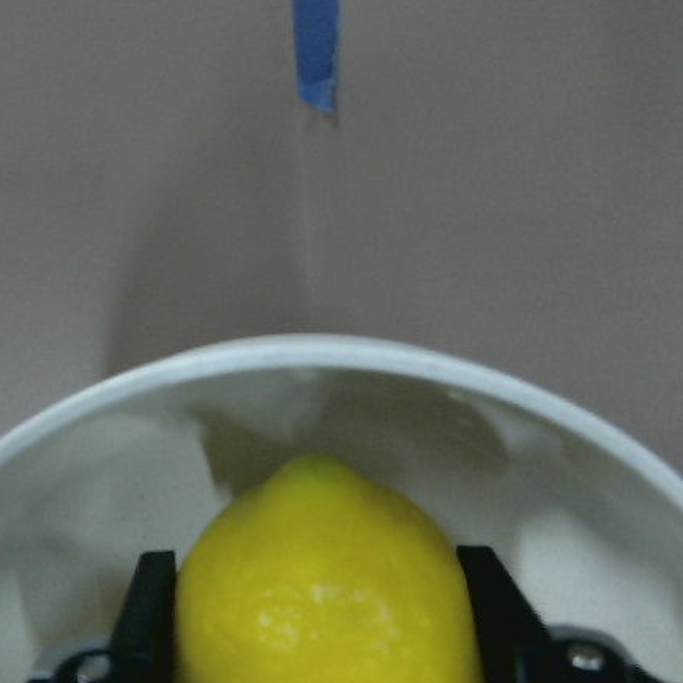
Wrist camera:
left/right shift for the bowl near (13,567) ... 6cm left
gripper line to the bowl near (13,567), vertical (wrist cam) ... 1cm up
